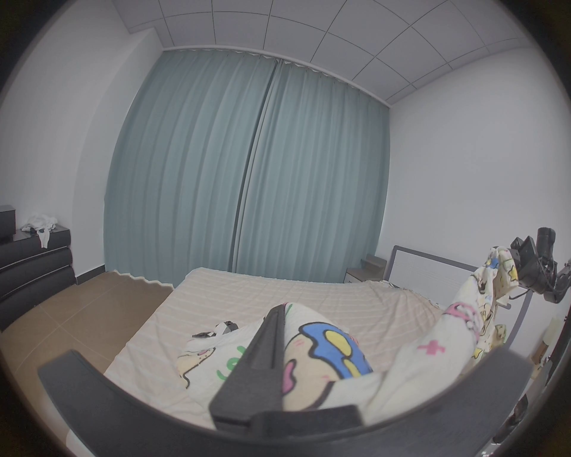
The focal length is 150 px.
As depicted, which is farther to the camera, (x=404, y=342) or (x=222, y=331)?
(x=404, y=342)

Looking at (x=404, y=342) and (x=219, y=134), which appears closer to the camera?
(x=404, y=342)

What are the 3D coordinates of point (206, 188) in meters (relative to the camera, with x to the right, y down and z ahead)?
(-0.721, -0.372, 1.315)

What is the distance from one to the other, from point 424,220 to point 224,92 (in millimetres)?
2441

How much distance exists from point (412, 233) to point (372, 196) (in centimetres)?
64.6

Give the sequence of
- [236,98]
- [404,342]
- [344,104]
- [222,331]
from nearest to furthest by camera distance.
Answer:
[222,331], [404,342], [236,98], [344,104]

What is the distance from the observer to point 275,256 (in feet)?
4.975

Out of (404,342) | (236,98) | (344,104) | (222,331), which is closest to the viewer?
(222,331)

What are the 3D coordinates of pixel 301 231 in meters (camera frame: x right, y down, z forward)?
(0.168, 0.037, 1.551)

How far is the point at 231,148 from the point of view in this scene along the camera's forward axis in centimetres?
131.9

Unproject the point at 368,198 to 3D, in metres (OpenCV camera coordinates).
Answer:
(1.019, -0.366, 1.705)

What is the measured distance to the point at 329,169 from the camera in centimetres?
154.7

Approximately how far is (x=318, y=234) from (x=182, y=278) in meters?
1.491

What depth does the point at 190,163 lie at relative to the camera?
125.5 cm

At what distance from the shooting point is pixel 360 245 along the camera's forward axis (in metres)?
1.769

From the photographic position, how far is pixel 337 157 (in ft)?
5.110

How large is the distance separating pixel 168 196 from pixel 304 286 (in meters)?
1.508

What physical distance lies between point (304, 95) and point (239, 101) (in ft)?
2.416

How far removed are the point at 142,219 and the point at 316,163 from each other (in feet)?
6.197

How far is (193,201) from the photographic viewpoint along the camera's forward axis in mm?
1307

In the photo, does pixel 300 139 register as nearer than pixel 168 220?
No

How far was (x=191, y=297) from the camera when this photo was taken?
0.756 metres

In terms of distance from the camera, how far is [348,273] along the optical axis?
1.785 m
